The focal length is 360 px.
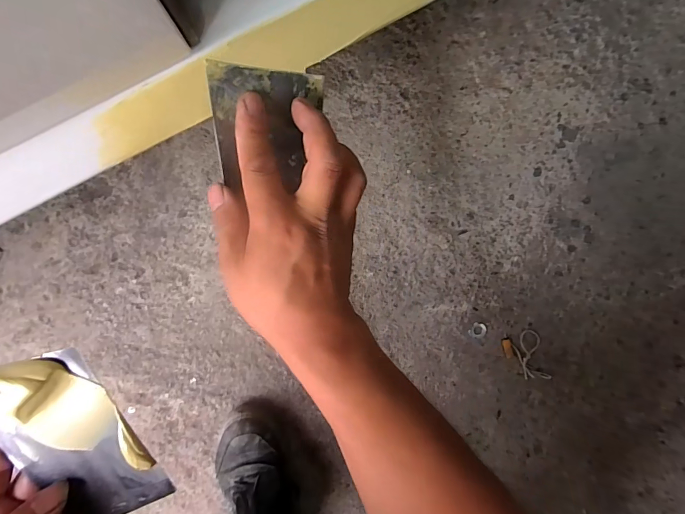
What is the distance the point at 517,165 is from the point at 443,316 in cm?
23.1

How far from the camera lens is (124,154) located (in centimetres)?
22.4

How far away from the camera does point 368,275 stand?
491mm

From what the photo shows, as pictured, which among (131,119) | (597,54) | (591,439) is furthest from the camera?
(591,439)

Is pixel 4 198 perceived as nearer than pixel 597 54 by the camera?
Yes

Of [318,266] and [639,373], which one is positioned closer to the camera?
[318,266]

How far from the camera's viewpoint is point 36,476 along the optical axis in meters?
0.237

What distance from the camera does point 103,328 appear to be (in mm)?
493

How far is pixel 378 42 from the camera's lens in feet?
1.543

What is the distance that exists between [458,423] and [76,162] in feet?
1.762

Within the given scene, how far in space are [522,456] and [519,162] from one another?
43.0cm

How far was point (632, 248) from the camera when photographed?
1.634ft

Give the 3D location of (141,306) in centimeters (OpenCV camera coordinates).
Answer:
(-27.4, 6.8, 49.4)

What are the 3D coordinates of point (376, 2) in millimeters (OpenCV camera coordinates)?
(20, -144, 205)

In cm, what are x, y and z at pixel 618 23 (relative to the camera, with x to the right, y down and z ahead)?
(37.1, -31.3, 48.2)

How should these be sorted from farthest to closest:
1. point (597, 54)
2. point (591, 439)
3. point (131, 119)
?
point (591, 439), point (597, 54), point (131, 119)

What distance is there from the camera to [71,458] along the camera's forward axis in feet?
0.773

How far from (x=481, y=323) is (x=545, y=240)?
147mm

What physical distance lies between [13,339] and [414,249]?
0.560m

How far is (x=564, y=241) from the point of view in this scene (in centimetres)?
50.1

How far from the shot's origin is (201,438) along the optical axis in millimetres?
516

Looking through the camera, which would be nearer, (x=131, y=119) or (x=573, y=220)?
(x=131, y=119)

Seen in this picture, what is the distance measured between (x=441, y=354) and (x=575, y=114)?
0.378 meters
